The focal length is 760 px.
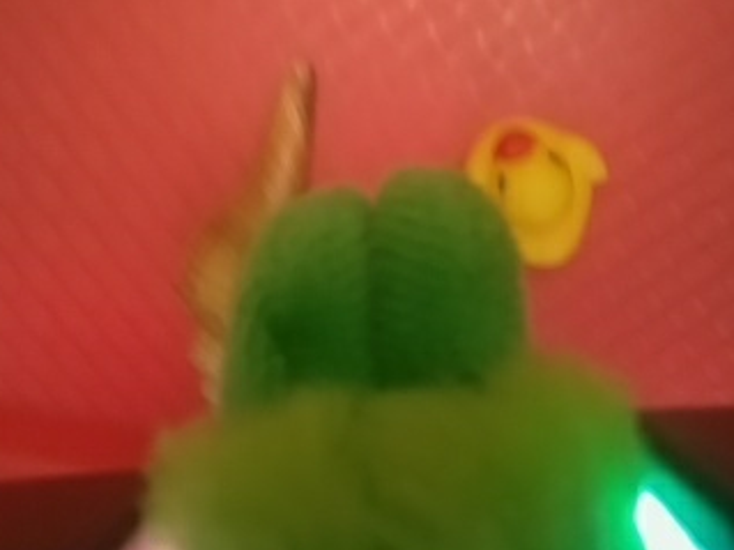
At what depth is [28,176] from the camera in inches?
7.77

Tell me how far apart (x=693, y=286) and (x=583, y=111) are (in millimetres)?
54

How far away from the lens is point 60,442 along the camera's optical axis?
0.681ft

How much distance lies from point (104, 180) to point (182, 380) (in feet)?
0.18

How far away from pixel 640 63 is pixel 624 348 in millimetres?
73

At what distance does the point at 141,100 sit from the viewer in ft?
0.63

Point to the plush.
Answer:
[399, 544]

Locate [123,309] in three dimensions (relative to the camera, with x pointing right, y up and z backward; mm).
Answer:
(-64, -9, -203)

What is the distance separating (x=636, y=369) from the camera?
0.20m

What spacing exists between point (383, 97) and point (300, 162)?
2.6 centimetres

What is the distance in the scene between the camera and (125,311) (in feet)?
0.67

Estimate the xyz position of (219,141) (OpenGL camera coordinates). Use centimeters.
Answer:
(-3.7, 3.3, -19.2)

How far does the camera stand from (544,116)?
0.606 feet

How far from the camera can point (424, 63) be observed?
0.18m

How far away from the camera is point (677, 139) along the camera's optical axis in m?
0.18
